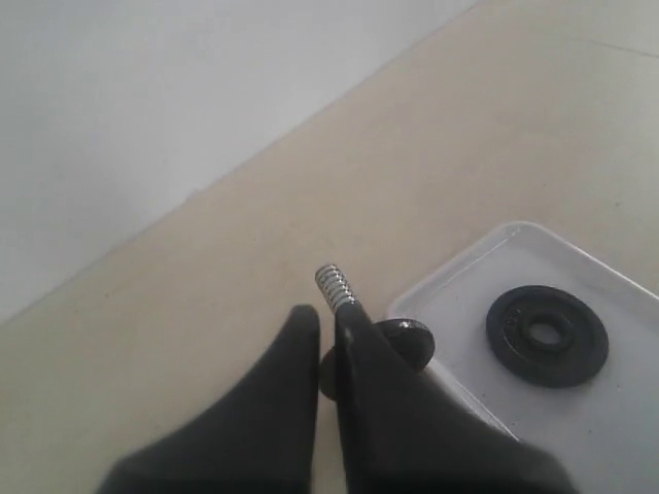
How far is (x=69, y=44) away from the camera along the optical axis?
0.45m

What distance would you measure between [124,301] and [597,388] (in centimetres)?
43.8

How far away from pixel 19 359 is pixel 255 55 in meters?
0.40

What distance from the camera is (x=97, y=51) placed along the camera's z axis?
0.47 meters

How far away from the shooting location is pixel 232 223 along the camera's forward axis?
0.58m

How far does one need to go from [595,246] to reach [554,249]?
38 millimetres

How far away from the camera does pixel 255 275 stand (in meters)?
0.52

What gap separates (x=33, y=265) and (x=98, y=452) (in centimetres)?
21.3

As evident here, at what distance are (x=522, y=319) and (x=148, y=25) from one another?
0.44 m

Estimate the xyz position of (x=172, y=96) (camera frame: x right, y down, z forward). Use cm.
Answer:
(-16.5, -13.7, 54.3)

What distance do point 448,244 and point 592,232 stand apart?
5.47 inches

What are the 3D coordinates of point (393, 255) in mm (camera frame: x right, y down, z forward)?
(68, 32, 516)

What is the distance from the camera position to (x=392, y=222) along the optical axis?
55.1 centimetres

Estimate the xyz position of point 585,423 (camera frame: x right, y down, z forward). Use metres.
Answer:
(0.190, 0.147, 0.377)

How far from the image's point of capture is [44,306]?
0.53 m

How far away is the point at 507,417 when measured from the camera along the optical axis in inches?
15.26

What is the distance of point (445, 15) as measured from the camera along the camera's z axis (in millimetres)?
832

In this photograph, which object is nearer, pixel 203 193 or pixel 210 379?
pixel 210 379

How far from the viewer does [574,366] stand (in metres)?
0.40
